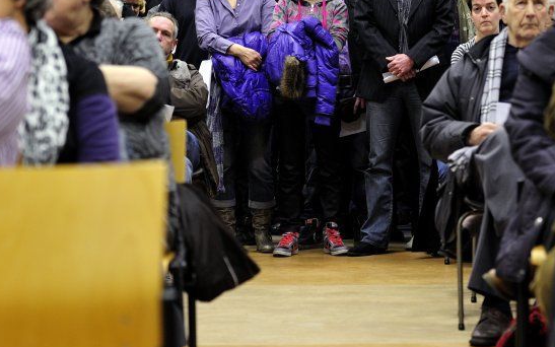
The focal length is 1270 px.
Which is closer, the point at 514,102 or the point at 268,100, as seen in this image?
the point at 514,102

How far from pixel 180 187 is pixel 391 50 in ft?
11.4

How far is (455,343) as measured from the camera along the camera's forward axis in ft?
15.7

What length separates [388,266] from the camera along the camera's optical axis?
6667 mm

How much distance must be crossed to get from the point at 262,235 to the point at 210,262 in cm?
381

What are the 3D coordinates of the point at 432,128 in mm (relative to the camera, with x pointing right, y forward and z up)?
(594, 4843, 173)

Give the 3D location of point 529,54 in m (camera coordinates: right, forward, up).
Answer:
(0.73, 3.65, 0.34)

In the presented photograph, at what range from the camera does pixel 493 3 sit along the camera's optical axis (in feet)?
17.7

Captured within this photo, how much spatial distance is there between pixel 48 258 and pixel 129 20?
63.6 inches

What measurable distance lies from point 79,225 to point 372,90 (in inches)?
196

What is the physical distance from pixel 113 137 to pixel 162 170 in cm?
86

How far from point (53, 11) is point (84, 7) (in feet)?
0.34

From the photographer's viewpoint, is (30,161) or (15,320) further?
(30,161)

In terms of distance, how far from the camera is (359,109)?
7373mm

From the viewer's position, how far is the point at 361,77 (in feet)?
23.1

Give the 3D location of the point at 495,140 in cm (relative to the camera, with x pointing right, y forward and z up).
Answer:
(74, 430, 11)

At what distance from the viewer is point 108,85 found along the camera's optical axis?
325 centimetres

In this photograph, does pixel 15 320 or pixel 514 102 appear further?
pixel 514 102

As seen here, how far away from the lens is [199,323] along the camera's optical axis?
5310 millimetres

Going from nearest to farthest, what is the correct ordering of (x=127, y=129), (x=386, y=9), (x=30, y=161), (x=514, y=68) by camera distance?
(x=30, y=161), (x=127, y=129), (x=514, y=68), (x=386, y=9)

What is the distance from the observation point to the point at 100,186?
2.08 meters

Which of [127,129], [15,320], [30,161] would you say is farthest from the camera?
[127,129]

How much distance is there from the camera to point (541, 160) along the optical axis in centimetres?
360
